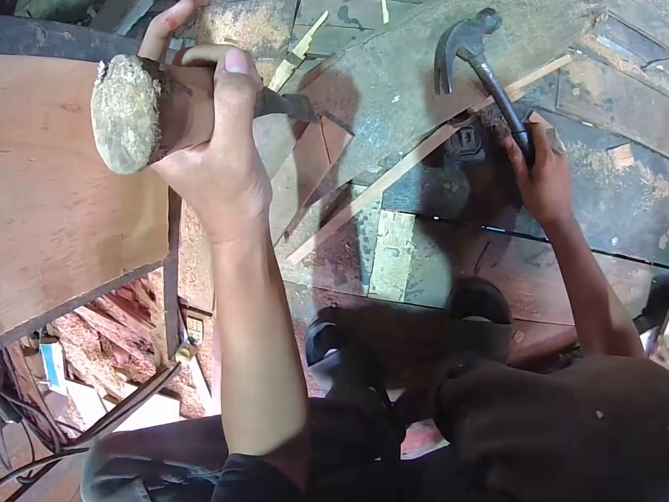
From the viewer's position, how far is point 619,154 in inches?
13.44

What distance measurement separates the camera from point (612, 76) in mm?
310

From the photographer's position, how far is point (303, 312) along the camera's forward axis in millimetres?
551

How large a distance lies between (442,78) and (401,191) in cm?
19.1

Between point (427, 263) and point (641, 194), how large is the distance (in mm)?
400

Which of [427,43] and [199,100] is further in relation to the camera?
[427,43]

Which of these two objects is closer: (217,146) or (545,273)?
(217,146)

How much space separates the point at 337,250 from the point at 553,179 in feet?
1.066

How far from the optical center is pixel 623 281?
0.402m

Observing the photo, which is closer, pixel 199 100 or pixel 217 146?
pixel 199 100

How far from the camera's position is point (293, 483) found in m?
0.239

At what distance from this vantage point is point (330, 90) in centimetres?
35.5

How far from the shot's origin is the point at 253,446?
241 millimetres

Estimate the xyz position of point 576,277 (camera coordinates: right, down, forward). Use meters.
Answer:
(0.279, 0.035, 0.300)

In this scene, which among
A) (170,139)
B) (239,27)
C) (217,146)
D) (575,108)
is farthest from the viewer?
(239,27)

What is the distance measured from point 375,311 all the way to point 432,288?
0.101 m

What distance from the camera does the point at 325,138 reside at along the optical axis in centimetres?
35.8

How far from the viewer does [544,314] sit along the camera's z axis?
1.509ft

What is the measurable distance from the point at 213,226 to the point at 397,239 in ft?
1.092

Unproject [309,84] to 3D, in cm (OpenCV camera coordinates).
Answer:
(-3.3, -20.2, 36.0)

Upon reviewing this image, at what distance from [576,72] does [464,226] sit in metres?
0.306

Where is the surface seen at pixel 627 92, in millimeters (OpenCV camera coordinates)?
(460, -246, 307)

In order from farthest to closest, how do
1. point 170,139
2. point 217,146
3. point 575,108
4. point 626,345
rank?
point 575,108 > point 626,345 > point 217,146 > point 170,139
